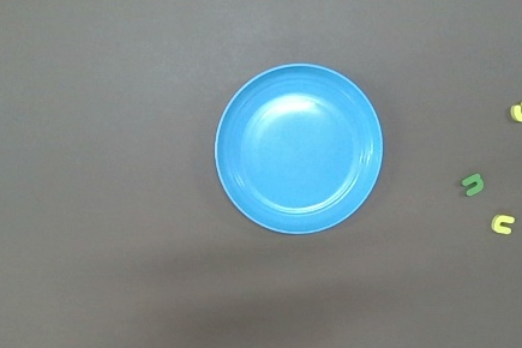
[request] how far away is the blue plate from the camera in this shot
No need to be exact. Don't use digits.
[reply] five hundred sixty-one millimetres
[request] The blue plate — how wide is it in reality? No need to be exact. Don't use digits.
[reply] one hundred ninety-six millimetres
